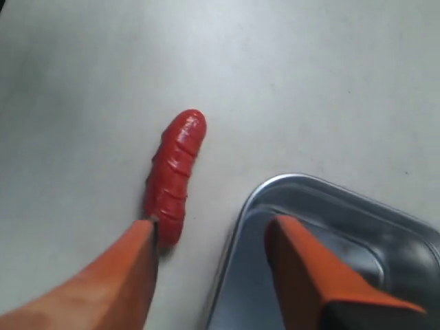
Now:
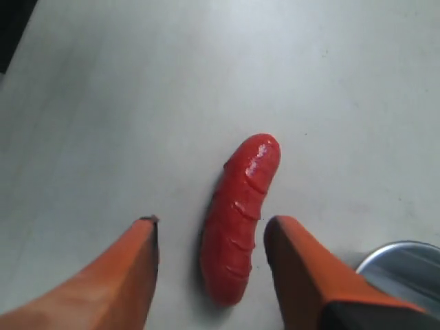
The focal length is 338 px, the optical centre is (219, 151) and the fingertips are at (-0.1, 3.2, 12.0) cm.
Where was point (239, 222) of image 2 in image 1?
[171, 176]
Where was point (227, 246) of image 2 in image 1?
[162, 194]
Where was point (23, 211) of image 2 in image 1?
out of view
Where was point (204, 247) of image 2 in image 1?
[145, 198]
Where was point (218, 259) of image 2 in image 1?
[154, 205]
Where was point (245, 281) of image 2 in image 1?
[180, 224]
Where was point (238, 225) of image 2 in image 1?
[170, 178]
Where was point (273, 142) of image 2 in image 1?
[200, 115]
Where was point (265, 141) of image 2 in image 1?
[191, 114]
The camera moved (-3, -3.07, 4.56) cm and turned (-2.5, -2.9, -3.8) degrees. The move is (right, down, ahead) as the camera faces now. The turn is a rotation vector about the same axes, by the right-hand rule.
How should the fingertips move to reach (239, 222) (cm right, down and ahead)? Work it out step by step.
Same point in image 1: (171, 176)
Lens distortion: small
Corrected for the turn = (171, 176) rotated by (2.5, 2.9, 3.8) degrees = (187, 158)
Shift in y = 158 - 222 = -64 px
Pixels from centre = 158 - 151 = 7 px
Depth = (focal length * move down - pixels from centre * move ahead) / shift = (338 * (-3.07) - 7 * 4.56) / (-64) = (-1037.66 - 31.92) / (-64) = -1069.58 / (-64) = 16.7 cm
Right of the camera = (x - centre x) * depth / focal length = (239 - 219) * 16.7 / 338 = 1.0 cm
Down from the camera = (y - centre y) * depth / focal length = (222 - 151) * 16.7 / 338 = 3.5 cm
Offset = (right, down, depth) - fingertips = (1.0, 3.5, 16.7) - (-0.1, 3.2, 12.0) = (1.1, 0.3, 4.7) cm
Would the fingertips close on that exact spot? no
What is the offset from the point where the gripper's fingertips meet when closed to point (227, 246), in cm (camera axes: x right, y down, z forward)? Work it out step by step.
Same point in image 1: (162, 194)
Lens distortion: small
Corrected for the turn = (162, 194) rotated by (2.5, 2.9, 3.8) degrees = (177, 176)
Shift in y = 176 - 246 = -70 px
Pixels from centre = 176 - 151 = 25 px
Depth = (focal length * move down - pixels from centre * move ahead) / shift = (338 * (-3.07) - 25 * 4.56) / (-70) = (-1037.66 - 114) / (-70) = -1151.66 / (-70) = 16.5 cm
Right of the camera = (x - centre x) * depth / focal length = (227 - 219) * 16.5 / 338 = 0.4 cm
Down from the camera = (y - centre y) * depth / focal length = (246 - 151) * 16.5 / 338 = 4.6 cm
Offset = (right, down, depth) - fingertips = (0.4, 4.6, 16.5) - (-0.1, 3.2, 12.0) = (0.5, 1.4, 4.5) cm
Would the fingertips close on that exact spot? no
